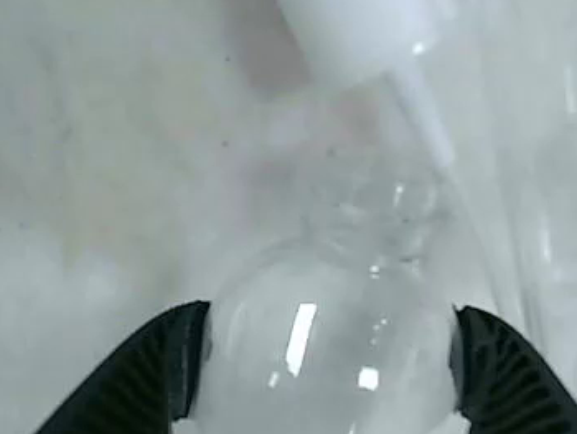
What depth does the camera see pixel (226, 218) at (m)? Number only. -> 0.125
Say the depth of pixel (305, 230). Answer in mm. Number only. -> 128
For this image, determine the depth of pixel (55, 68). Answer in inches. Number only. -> 4.6
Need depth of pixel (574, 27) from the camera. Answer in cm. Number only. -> 11.0
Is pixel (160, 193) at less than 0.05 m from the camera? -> no
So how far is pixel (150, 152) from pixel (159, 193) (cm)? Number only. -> 0.7
